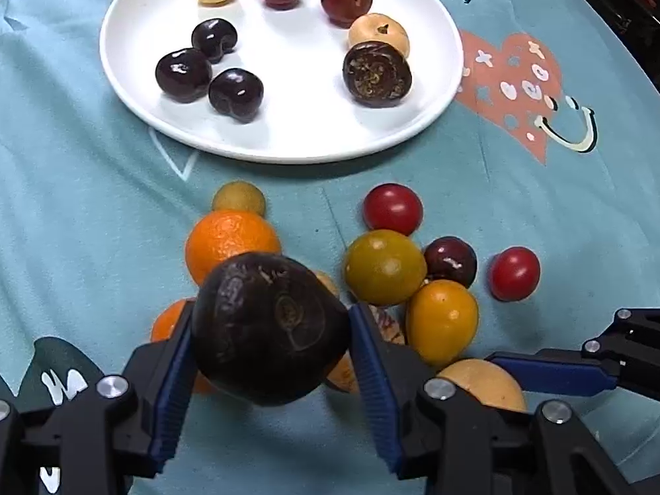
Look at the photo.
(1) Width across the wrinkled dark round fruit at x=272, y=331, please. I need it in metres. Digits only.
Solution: 0.042
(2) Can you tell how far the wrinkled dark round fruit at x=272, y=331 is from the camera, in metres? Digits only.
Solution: 0.099
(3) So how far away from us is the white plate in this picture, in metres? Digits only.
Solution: 0.247
